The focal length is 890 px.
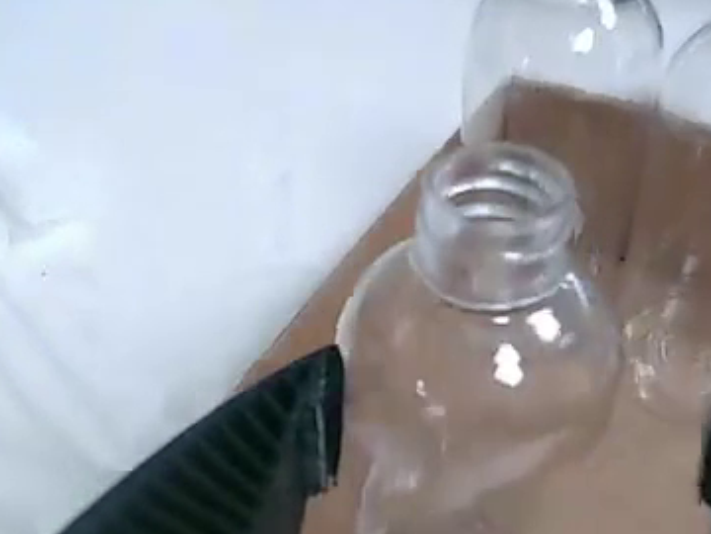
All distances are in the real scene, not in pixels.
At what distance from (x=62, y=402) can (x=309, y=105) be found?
156 mm

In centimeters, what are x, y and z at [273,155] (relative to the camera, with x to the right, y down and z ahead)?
(-3.0, -4.1, 32.7)

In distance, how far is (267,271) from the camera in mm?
281

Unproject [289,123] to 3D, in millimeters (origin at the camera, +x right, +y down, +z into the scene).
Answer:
(-25, -55, 342)

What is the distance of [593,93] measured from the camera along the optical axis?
0.190m

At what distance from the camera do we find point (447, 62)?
1.211ft

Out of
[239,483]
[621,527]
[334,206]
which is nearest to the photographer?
[239,483]

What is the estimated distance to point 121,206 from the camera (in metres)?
0.308

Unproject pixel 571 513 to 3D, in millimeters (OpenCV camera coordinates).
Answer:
(51, 58, 208)

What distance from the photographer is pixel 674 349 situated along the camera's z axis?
0.750ft

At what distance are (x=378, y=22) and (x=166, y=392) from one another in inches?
8.44

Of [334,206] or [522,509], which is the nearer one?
[522,509]

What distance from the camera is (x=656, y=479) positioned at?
8.42 inches

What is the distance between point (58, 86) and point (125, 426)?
0.592ft

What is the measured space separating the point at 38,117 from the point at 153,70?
5.0cm

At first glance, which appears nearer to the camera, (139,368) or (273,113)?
(139,368)

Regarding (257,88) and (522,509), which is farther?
(257,88)

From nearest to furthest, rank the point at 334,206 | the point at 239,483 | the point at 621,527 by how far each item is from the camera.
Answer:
the point at 239,483, the point at 621,527, the point at 334,206

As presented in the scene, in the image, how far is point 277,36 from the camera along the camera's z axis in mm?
390

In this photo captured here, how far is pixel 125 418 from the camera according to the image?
0.241 m

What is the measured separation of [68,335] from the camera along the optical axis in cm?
26.5

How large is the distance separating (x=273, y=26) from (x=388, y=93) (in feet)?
0.246

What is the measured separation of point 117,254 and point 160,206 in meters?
0.026
